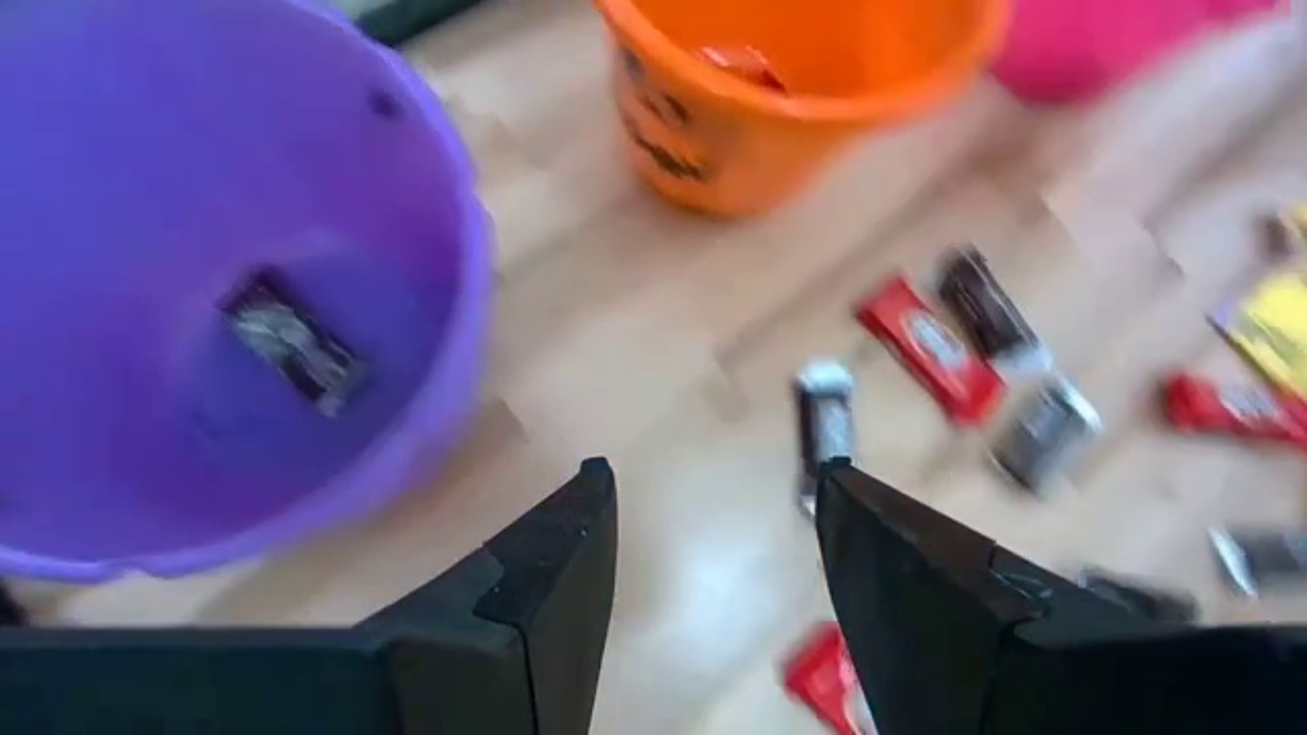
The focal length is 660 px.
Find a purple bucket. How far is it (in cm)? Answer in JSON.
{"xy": [225, 307], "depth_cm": 29.2}
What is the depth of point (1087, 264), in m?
0.381
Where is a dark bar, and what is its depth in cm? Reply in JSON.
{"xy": [297, 344], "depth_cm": 29.1}
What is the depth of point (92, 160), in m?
0.228
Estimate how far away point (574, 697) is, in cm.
7.7
